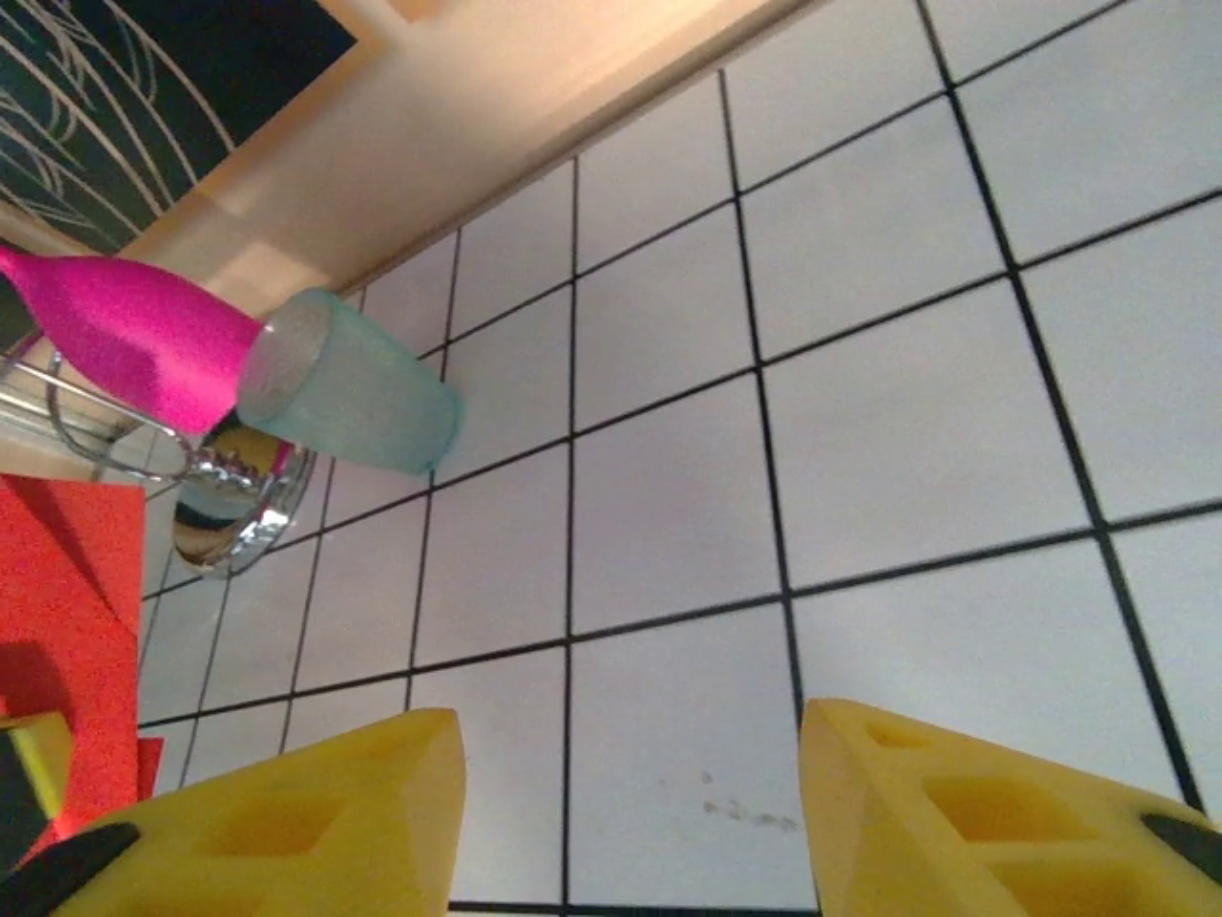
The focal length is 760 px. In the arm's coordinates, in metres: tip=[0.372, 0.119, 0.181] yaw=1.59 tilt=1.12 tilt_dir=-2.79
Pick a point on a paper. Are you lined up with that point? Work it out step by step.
Paper: pixel (67, 593)
Where the gripper would land if it went straight down: (972, 841)
Offset right in the image ≈ -0.262 m
Offset up in the image ≈ 0.089 m
Image right, in the arm's axes = (cos(yaw), sin(yaw)) = (cos(1.59), sin(1.59)) = (-0.019, 1.000)
Image up, in the arm's axes = (-sin(yaw), cos(yaw)) = (-1.000, -0.019)
Move = offset right × image right + offset up × image up = -0.262 × (-0.019, 1.000) + 0.089 × (-1.000, -0.019) = (-0.084, -0.264) m
New position = tip + move = (0.372, 0.119) + (-0.084, -0.264) = (0.288, -0.145) m
Distance to move = √((-0.084)² + (-0.264)²) = 0.277 m
Lined up (within 0.02 m)? 0.277 ≥ 0.02, so no
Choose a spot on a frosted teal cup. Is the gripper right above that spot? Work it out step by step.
Frosted teal cup: pixel (354, 383)
Where the gripper would land if it went straight down: (972, 841)
Offset right in the image ≈ -0.209 m
Offset up in the image ≈ 0.204 m
Image right, in the arm's axes = (cos(yaw), sin(yaw)) = (cos(1.59), sin(1.59)) = (-0.019, 1.000)
Image up, in the arm's axes = (-sin(yaw), cos(yaw)) = (-1.000, -0.019)
Move = offset right × image right + offset up × image up = -0.209 × (-0.019, 1.000) + 0.204 × (-1.000, -0.019) = (-0.200, -0.213) m
New position = tip + move = (0.372, 0.119) + (-0.200, -0.213) = (0.172, -0.094) m
Distance to move = √((-0.200)² + (-0.213)²) = 0.292 m
Lined up (within 0.02 m)? 0.292 ≥ 0.02, so no
